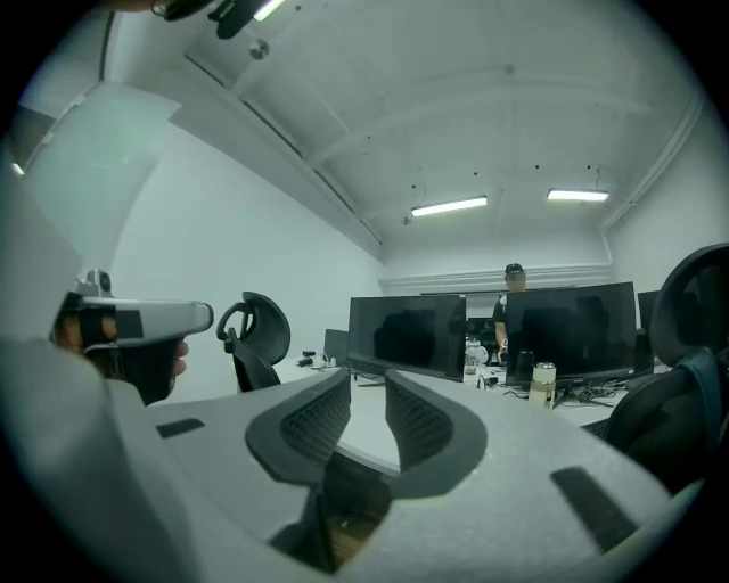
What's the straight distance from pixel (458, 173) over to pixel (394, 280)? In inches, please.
99.5 inches
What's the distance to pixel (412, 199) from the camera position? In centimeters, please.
299.7 centimeters
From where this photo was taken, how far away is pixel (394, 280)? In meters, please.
3.974 meters
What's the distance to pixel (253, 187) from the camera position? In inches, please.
65.4 inches
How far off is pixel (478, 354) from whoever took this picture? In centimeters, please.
119.4 centimeters
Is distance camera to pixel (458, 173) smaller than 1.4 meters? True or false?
false
